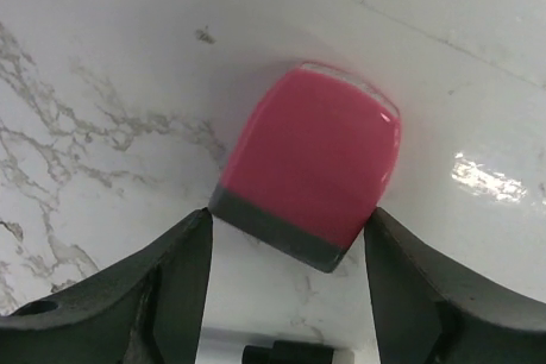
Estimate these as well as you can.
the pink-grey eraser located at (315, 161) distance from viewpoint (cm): 12.8
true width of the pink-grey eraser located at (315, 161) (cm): 4.2
